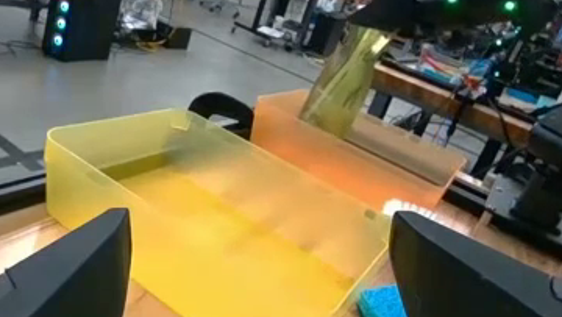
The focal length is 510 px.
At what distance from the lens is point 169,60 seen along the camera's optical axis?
13.212 ft

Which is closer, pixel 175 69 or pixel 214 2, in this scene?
pixel 175 69

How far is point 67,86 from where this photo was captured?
2873mm

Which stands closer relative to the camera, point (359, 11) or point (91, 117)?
point (359, 11)

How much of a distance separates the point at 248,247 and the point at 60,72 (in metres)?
2.99

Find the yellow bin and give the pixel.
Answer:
(206, 231)

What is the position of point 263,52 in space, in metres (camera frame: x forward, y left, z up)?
(4.963, 0.187, 1.044)

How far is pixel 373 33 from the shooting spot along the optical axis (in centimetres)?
64.3

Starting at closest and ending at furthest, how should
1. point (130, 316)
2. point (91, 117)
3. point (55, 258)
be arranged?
point (55, 258), point (130, 316), point (91, 117)

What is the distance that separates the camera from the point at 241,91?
3.82 meters

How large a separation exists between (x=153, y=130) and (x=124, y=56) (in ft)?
11.55

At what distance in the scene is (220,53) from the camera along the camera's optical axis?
4538 mm

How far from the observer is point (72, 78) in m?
3.03

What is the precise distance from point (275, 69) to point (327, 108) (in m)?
3.97

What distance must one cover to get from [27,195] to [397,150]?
0.53 meters

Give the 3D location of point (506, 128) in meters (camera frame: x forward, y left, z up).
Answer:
(1.673, -0.704, 0.095)

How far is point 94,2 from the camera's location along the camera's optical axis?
3259 mm

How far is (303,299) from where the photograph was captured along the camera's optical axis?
1.346 ft
